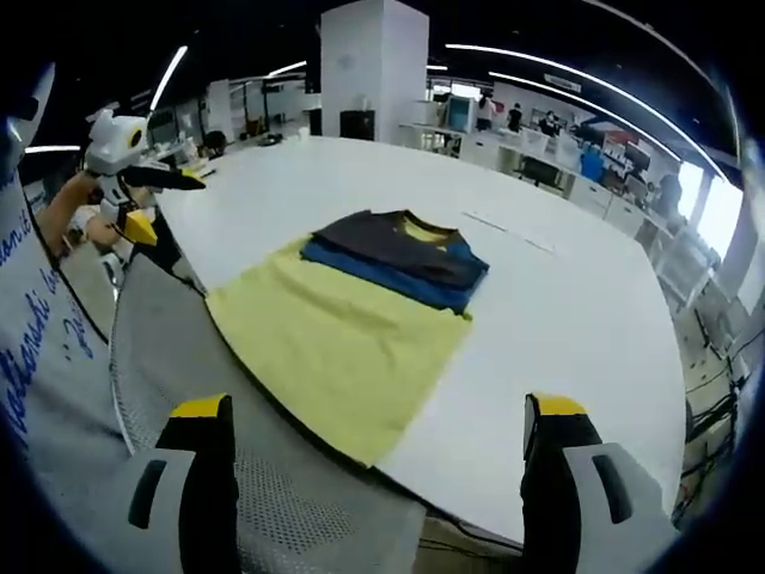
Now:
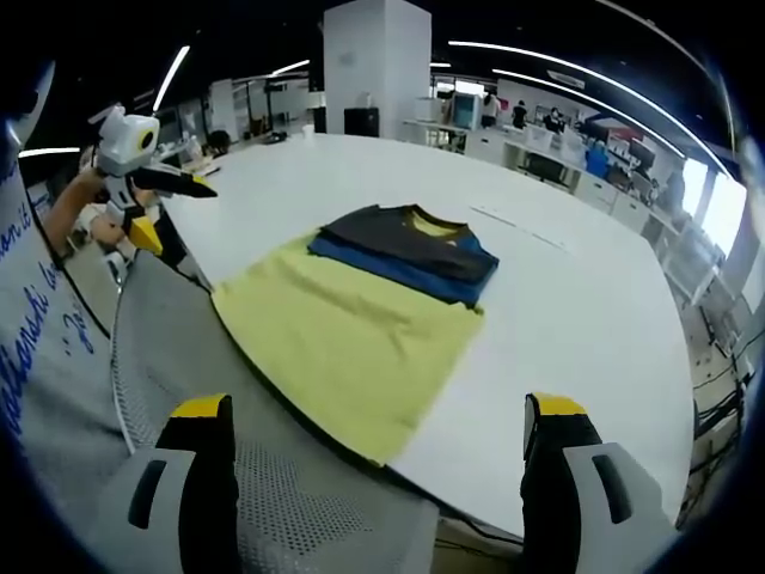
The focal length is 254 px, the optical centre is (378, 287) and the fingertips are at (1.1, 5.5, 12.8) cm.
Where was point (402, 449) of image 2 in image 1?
[389, 451]
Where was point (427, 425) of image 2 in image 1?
[414, 427]
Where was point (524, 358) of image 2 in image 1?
[512, 362]
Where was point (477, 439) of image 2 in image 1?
[464, 442]
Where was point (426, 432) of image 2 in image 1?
[413, 434]
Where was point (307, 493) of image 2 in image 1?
[298, 493]
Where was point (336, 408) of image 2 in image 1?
[326, 411]
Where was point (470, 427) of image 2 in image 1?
[457, 430]
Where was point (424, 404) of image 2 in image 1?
[413, 408]
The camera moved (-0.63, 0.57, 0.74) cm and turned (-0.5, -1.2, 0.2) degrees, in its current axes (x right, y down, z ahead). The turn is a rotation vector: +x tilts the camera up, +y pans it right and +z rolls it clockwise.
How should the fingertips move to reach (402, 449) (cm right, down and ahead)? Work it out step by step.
Same point in image 1: (389, 451)
Lens distortion: too large to triangulate
Estimated depth ≈ 21.0 cm
Right of the camera ≈ 2.4 cm
Down from the camera ≈ 15.8 cm
From the fingertips = (right, down, depth) - fingertips = (2.4, 15.8, 21.0) - (1.1, 5.5, 12.8) = (1.3, 10.3, 8.2) cm
Between the fingers? no
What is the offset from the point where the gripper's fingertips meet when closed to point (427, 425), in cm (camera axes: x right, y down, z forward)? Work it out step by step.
Same point in image 1: (414, 427)
Lens distortion: too large to triangulate
Estimated depth ≈ 23.0 cm
Right of the camera ≈ 5.0 cm
Down from the camera ≈ 14.2 cm
From the fingertips = (right, down, depth) - fingertips = (5.0, 14.2, 23.0) - (1.1, 5.5, 12.8) = (3.9, 8.7, 10.2) cm
Between the fingers? no
